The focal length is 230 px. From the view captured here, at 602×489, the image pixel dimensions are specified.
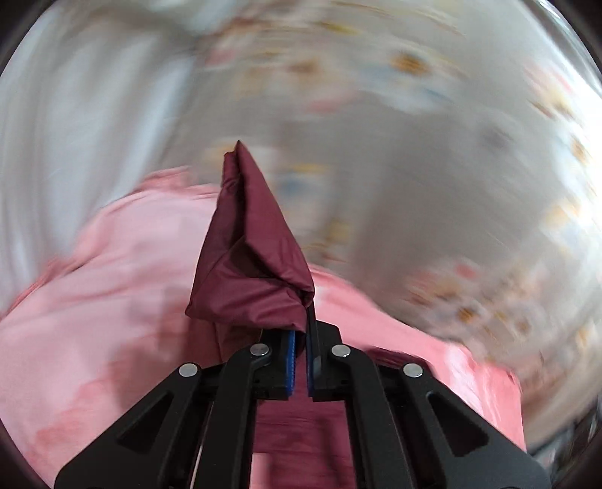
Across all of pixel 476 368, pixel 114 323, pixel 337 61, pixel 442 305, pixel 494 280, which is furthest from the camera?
pixel 476 368

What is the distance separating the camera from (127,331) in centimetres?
25.7

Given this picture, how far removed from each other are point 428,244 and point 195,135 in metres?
0.559

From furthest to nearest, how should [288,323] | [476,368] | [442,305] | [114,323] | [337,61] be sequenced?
1. [476,368]
2. [442,305]
3. [337,61]
4. [114,323]
5. [288,323]

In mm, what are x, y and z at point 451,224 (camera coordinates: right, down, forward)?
(311, -37, 407)

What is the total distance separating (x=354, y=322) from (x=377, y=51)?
59.5 centimetres

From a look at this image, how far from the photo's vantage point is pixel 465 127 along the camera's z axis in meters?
0.310

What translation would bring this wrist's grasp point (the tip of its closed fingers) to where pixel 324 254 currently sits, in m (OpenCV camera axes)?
(0.055, -0.006, 0.424)

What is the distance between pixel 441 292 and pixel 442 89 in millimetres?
463

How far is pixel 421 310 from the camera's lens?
55.3 centimetres

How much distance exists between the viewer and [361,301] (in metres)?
0.591

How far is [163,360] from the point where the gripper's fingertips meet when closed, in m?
0.284

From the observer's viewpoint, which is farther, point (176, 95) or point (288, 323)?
point (176, 95)

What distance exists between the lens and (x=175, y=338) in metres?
0.301

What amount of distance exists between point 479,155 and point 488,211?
119mm

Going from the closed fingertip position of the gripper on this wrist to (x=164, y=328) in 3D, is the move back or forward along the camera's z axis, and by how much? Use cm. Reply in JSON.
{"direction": "forward", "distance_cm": 17.1}

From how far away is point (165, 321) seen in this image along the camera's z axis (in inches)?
12.18

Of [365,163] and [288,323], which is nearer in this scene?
[288,323]

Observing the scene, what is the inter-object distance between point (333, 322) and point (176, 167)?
0.524 metres

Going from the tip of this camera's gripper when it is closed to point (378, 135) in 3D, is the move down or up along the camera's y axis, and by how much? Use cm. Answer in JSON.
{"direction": "up", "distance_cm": 23.2}

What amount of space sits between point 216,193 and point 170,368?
1.338 ft

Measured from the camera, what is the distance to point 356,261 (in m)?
0.535

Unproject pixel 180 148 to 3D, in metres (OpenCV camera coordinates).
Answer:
(-0.274, -0.214, 0.441)

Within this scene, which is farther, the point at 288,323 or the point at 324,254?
the point at 324,254

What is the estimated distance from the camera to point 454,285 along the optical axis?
1.556 feet

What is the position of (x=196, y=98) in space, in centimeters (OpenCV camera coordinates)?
(-21.1, -29.0, 36.4)

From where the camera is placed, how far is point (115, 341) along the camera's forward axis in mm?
232
